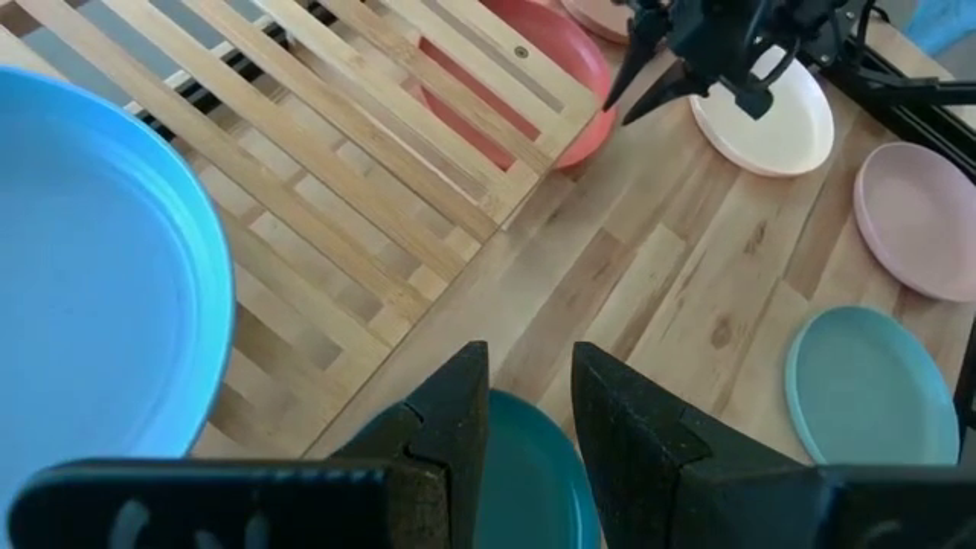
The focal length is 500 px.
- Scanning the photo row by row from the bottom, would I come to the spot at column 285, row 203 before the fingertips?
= no
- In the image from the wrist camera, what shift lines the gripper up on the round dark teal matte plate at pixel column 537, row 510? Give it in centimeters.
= right: 2.4, down: 23.1
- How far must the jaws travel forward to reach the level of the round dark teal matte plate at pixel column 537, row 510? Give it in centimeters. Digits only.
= 18.9
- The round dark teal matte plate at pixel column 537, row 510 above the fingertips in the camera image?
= no
